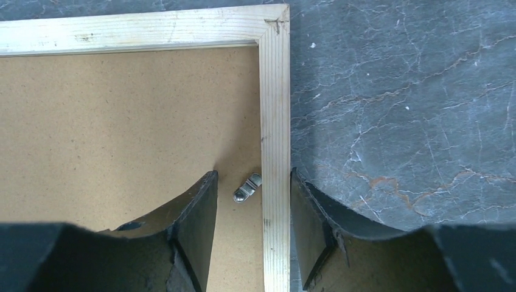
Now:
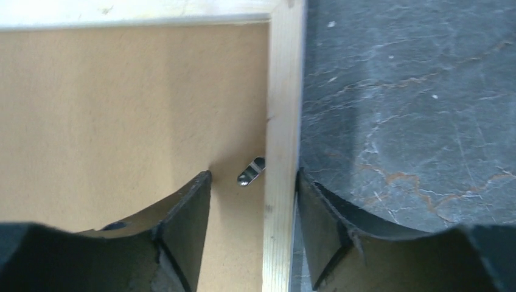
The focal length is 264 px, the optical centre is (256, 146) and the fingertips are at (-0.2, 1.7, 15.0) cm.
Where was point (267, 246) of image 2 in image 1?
[267, 257]
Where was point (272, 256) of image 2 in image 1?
[273, 266]
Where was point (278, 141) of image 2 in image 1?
[272, 159]
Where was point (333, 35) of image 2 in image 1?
[315, 55]
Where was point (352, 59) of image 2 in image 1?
[334, 77]
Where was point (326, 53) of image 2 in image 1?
[310, 72]
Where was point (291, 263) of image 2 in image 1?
[289, 270]
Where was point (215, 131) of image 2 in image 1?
[208, 152]
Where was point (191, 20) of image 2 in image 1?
[178, 45]
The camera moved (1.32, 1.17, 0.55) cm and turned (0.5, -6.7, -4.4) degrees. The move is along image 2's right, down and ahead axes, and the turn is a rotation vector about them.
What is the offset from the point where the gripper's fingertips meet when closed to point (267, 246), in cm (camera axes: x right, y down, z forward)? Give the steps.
In image 1: (267, 257)
Lens distortion: small
With the camera's turn undone = (267, 257) rotated by (-0.5, 6.7, 4.4) degrees = (289, 263)
Shift in x = 289 − 267 = 22 px
Pixels from centre = 289 − 256 = 33 px
Depth = (focal length × move right − pixels from centre × move ahead) ÷ shift = (264 × 1.32 − 33 × 0.55) ÷ 22 = (348.48 − 18.15) ÷ 22 = 330.33 ÷ 22 = 15.0 cm
Right of the camera = (x − centre x) × depth ÷ focal length = (267 − 256) × 15.0 ÷ 264 = 0.6 cm
Down from the camera = (y − centre y) × depth ÷ focal length = (246 − 146) × 15.0 ÷ 264 = 5.7 cm
From the fingertips = (right, down, depth) − fingertips = (0.6, 5.7, 15.0) − (-0.2, 1.7, 15.0) = (0.8, 4.0, 0.0) cm
If I closed now, would that point be between the fingertips? no
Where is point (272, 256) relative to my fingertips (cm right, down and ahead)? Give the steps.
In image 1: (273, 266)
Lens distortion: small
With the camera's turn undone = (273, 266) rotated by (-0.5, 6.7, 4.4) degrees = (295, 272)
Shift in x = 295 − 272 = 23 px
Pixels from centre = 295 − 256 = 39 px
Depth = (focal length × move right − pixels from centre × move ahead) ÷ shift = (264 × 1.32 − 39 × 0.55) ÷ 23 = (348.48 − 21.45) ÷ 23 = 327.03 ÷ 23 = 14.2 cm
Right of the camera = (x − centre x) × depth ÷ focal length = (272 − 256) × 14.2 ÷ 264 = 0.9 cm
Down from the camera = (y − centre y) × depth ÷ focal length = (256 − 146) × 14.2 ÷ 264 = 5.9 cm
From the fingertips = (right, down, depth) − fingertips = (0.9, 5.9, 14.2) − (-0.2, 1.7, 15.0) = (1.1, 4.2, -0.8) cm
If I closed now, would that point be between the fingertips? no
